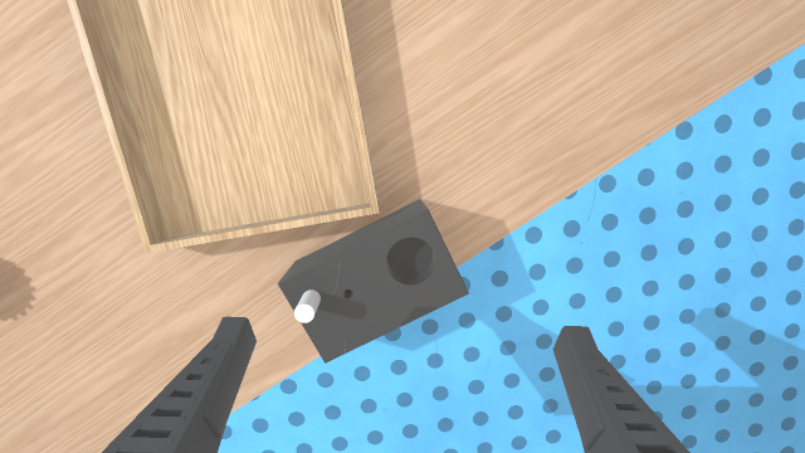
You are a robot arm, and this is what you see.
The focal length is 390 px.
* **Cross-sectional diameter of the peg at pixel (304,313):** 1 cm
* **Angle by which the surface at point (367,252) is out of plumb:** 90 deg
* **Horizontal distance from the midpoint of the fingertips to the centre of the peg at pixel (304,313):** 4 cm
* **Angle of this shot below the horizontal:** 79 deg
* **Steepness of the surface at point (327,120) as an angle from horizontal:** 0 deg
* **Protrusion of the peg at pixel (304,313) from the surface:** 2 cm
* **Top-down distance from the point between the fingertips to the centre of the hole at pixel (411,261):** 1 cm
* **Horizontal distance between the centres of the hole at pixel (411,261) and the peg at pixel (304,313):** 5 cm
